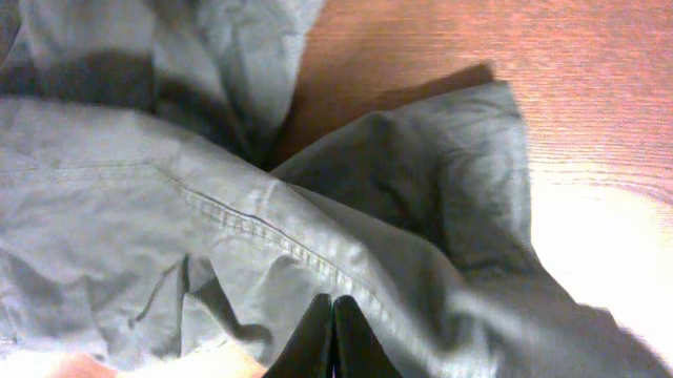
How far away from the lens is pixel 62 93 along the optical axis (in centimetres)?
22.9

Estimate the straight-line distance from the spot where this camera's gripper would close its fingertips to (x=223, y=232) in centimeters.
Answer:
13.1

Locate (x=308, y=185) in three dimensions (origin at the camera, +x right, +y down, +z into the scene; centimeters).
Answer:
(-1.7, -0.2, 23.2)

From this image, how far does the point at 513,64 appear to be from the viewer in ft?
0.707

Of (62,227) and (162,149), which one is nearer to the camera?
(162,149)

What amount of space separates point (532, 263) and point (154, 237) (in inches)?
9.91

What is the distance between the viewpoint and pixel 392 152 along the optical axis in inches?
8.92

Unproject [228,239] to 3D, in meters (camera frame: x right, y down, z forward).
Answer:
(-0.064, 0.032, 0.208)

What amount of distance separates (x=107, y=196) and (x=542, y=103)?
293 millimetres

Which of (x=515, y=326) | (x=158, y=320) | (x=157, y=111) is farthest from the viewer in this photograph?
(x=158, y=320)

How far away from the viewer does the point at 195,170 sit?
20.2cm

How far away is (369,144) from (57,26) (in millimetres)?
217

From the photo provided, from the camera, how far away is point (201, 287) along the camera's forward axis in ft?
0.795

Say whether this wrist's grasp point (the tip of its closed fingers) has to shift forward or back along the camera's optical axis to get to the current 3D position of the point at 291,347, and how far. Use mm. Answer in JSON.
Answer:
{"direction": "back", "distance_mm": 31}

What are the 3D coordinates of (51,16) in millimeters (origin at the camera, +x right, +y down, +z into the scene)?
(-181, -111, 217)

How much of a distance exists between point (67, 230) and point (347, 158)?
0.203 meters

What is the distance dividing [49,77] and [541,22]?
32.0 centimetres

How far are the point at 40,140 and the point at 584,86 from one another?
0.344 m

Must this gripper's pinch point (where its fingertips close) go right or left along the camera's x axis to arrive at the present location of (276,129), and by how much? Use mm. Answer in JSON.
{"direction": "left", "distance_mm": 39}

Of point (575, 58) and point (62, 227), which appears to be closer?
point (575, 58)

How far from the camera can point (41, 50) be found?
0.730 ft

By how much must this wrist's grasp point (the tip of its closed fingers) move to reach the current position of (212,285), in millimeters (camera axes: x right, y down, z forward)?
(-85, 34, 145)

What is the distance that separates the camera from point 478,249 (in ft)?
0.715

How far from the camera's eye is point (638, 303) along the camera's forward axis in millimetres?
248

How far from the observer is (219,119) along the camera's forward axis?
227mm

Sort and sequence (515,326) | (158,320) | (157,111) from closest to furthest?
(515,326)
(157,111)
(158,320)
